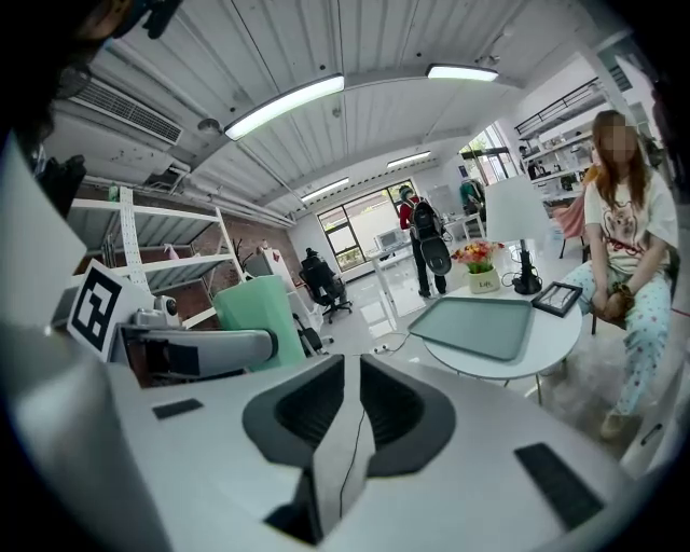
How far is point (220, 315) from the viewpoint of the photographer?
12.0cm

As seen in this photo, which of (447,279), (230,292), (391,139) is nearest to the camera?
(230,292)

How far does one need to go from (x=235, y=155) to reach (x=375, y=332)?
3.046 metres

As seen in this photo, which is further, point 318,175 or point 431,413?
point 318,175

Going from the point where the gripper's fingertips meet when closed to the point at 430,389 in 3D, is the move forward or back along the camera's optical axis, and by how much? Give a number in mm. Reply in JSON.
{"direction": "back", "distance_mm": 47}

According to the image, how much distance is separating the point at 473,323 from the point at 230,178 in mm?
3341

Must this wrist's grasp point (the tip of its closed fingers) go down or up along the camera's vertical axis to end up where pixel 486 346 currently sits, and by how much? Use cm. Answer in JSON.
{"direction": "down", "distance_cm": 11.7}

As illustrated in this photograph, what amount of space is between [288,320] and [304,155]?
3.252m

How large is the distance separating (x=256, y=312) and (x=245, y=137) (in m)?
2.599

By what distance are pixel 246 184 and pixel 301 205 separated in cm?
191.0

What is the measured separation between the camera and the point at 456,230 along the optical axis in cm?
403.0

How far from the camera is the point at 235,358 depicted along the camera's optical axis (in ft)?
0.299

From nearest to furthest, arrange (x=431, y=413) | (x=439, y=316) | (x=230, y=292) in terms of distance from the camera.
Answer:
(x=431, y=413), (x=230, y=292), (x=439, y=316)

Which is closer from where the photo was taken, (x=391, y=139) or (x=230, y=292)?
(x=230, y=292)

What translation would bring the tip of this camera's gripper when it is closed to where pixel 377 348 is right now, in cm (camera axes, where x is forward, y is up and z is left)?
(136.8, -66.2, -27.1)

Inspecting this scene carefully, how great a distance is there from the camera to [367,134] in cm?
243.4

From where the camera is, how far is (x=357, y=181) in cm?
422.6

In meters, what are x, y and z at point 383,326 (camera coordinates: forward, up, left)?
(1.916, -0.631, -0.401)

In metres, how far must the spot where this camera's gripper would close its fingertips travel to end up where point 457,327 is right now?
0.462

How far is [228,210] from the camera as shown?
225.1cm

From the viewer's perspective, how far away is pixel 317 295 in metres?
2.598

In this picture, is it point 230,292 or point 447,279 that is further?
point 447,279

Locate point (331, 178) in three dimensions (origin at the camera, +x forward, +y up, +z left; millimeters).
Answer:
(3586, 2329, 459)

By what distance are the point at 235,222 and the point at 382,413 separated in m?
3.488

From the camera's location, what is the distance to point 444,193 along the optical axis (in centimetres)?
436.3

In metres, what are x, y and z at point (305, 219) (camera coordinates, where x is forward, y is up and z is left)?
(4.404, 1.573, 1.275)

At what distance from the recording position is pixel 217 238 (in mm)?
2020
